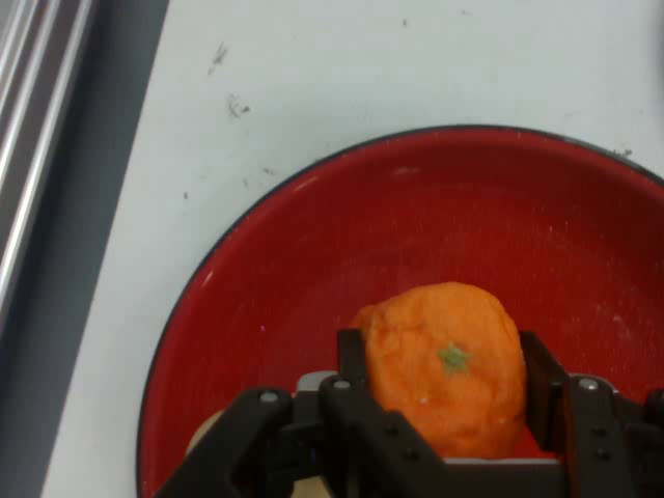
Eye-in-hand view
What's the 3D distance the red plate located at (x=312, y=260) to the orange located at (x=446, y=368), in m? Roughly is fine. The segment joining the red plate located at (x=312, y=260) and the orange located at (x=446, y=368) has a length of 0.14 metres.
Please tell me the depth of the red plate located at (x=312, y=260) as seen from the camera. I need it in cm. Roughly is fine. The estimated depth of the red plate located at (x=312, y=260) from the camera is 28 centimetres.
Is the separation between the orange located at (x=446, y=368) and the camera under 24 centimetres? yes
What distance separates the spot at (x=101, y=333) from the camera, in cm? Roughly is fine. The camera is separated from the spot at (x=101, y=333) by 31 centimetres.
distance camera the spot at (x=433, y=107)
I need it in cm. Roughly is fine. The distance from the camera to the spot at (x=433, y=107) is 31 centimetres.
